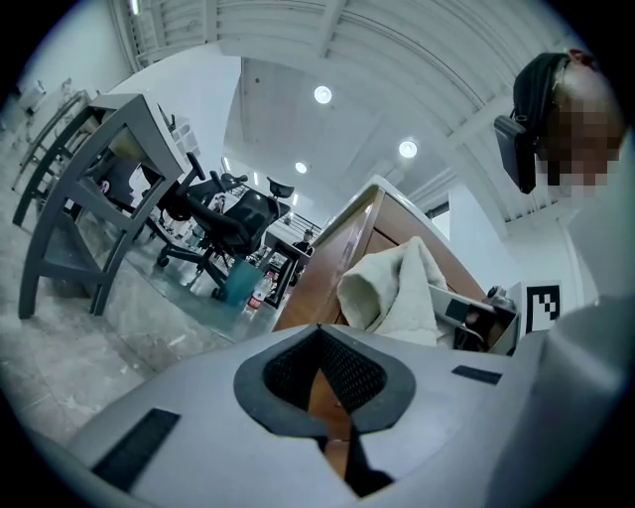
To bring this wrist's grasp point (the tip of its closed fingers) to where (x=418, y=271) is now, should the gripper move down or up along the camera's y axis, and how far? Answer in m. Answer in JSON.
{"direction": "up", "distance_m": 0.031}

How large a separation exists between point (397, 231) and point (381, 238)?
3.6 cm

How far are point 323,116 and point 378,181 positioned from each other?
6304 millimetres

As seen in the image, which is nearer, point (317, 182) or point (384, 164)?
point (384, 164)

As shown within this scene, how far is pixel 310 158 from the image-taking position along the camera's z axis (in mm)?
6219

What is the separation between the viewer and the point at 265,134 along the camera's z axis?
18.894 ft

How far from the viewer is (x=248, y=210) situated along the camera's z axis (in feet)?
4.549

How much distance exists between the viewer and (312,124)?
15.752 feet

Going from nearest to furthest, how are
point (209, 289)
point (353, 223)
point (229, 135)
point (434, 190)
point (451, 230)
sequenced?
point (353, 223)
point (209, 289)
point (451, 230)
point (434, 190)
point (229, 135)

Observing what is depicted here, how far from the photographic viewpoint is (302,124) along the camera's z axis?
16.123 feet

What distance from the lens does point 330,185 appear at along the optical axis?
702.8cm

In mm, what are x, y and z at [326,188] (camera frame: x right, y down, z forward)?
(487, -3150, 7252)

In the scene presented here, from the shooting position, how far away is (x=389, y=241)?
0.202 meters

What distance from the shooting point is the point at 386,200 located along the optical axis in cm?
21.8

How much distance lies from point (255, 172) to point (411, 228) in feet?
30.355

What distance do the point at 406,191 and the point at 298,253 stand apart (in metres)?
5.668

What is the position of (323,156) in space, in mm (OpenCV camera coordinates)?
(288, -4081, 5882)

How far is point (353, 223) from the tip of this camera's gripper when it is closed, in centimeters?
18.4

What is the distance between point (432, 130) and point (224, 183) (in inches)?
214.31

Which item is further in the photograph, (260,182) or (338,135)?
(260,182)

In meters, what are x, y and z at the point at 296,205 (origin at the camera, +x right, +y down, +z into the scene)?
(-1.111, -2.325, 7.640)

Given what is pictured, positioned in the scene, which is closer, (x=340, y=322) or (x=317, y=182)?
(x=340, y=322)

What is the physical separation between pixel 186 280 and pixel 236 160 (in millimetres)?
9126

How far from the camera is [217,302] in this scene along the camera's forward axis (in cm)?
77.2

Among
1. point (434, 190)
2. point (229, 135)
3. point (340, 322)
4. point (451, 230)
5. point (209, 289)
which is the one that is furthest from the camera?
point (229, 135)

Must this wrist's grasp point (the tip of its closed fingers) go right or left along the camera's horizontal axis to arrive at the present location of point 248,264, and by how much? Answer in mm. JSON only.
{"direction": "left", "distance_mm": 470}

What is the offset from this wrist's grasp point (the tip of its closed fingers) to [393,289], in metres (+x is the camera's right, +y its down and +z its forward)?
(0.069, -0.014, 0.029)
